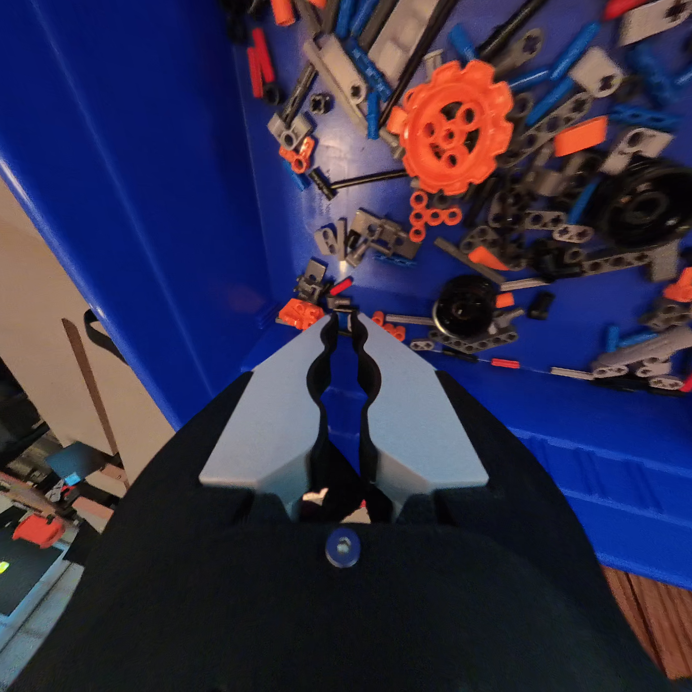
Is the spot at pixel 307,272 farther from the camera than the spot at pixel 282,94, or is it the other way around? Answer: The spot at pixel 307,272 sits farther back.
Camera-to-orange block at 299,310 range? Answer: Close to 19.0 cm.
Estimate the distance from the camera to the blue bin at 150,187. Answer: 10.4 cm.
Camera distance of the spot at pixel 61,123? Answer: It's roughly 7.8 cm from the lens.
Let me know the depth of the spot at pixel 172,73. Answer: Close to 10.2 cm.
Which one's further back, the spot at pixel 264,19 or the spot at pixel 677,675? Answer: The more distant is the spot at pixel 677,675.
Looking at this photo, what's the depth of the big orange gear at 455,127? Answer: Close to 10.4 cm.
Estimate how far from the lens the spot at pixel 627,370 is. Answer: Roughly 16.6 cm.
